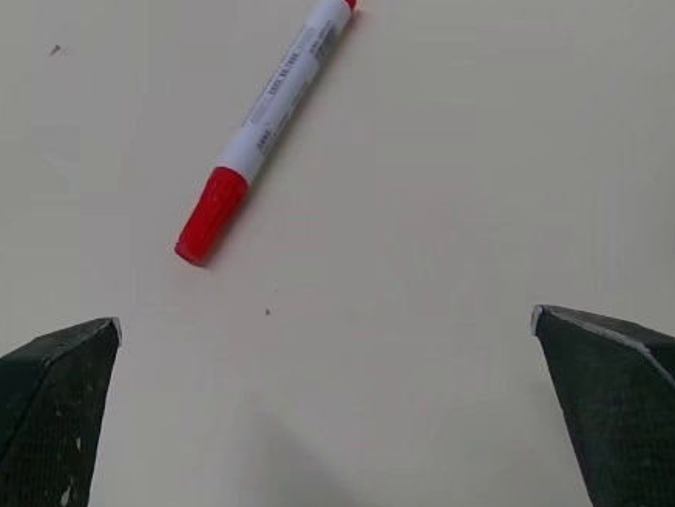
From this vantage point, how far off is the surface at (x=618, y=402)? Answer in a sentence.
From the viewpoint of this photo, the surface at (x=618, y=402) is 3.2 in away.
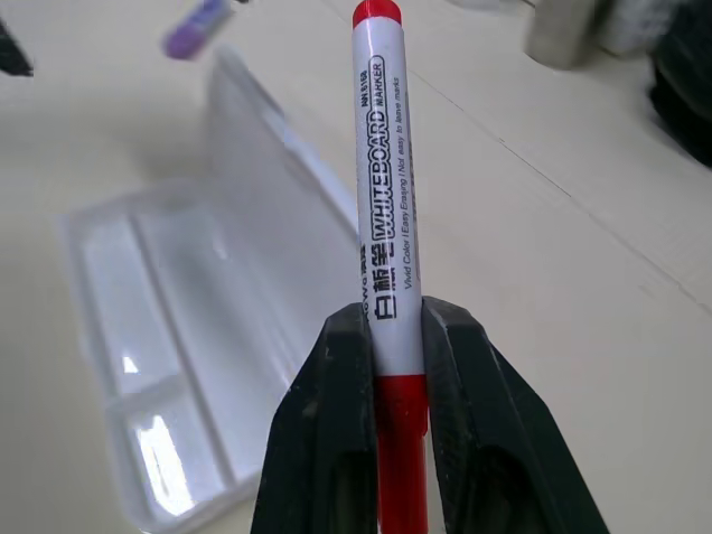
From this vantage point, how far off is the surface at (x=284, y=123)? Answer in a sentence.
From the viewpoint of this photo, the surface at (x=284, y=123) is 7.6 in away.
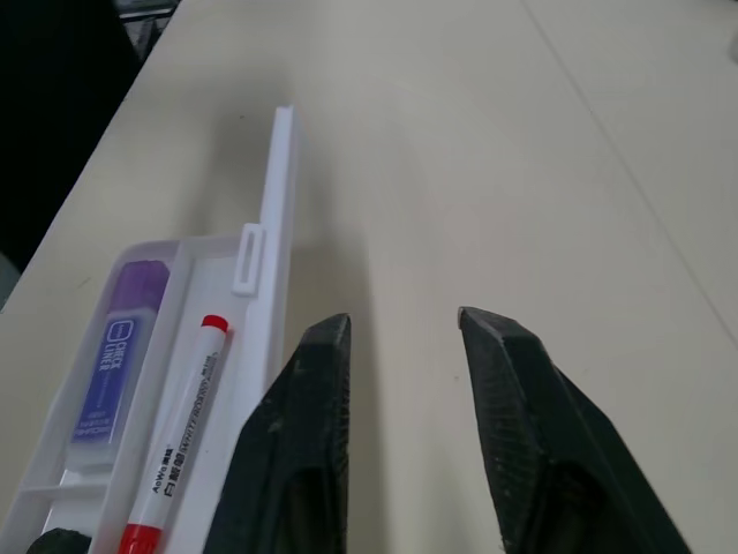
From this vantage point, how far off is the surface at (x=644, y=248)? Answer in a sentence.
From the viewpoint of this photo, the surface at (x=644, y=248) is 9.6 in away.
